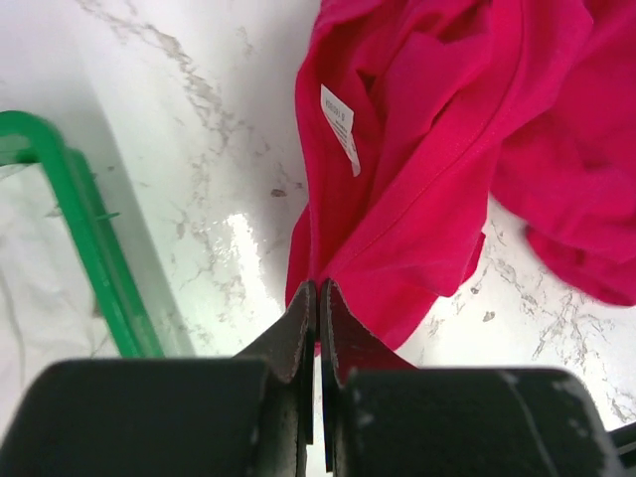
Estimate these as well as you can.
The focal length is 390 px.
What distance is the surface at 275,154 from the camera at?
10.7 in

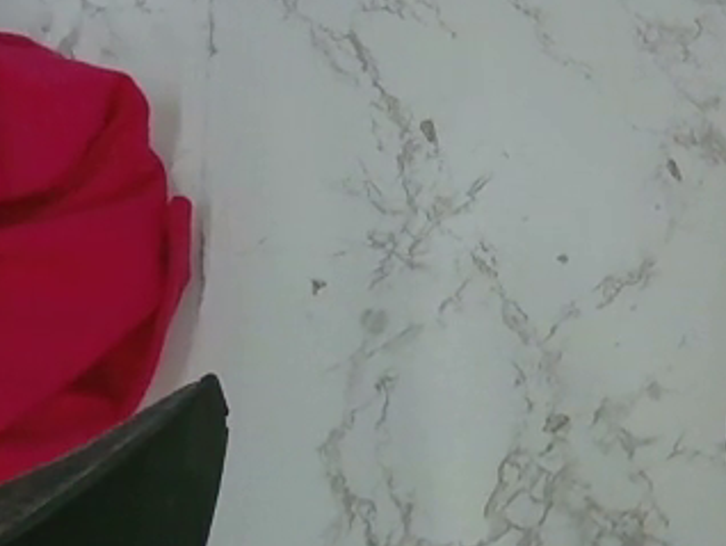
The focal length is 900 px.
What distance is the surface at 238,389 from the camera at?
16.0 in

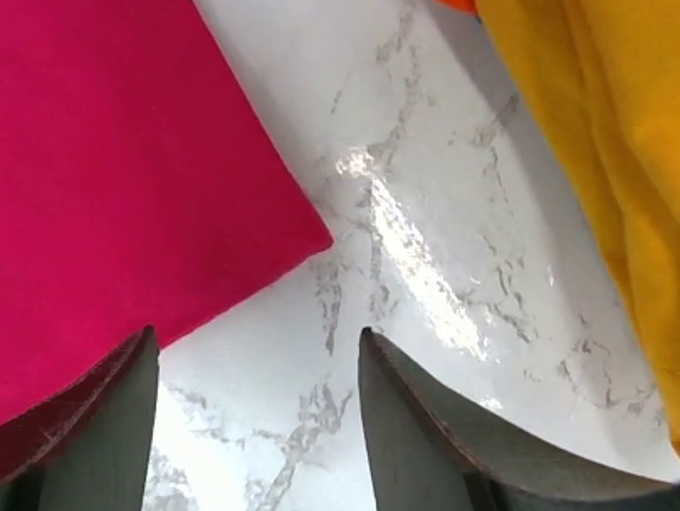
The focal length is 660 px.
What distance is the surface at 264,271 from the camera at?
6.7 in

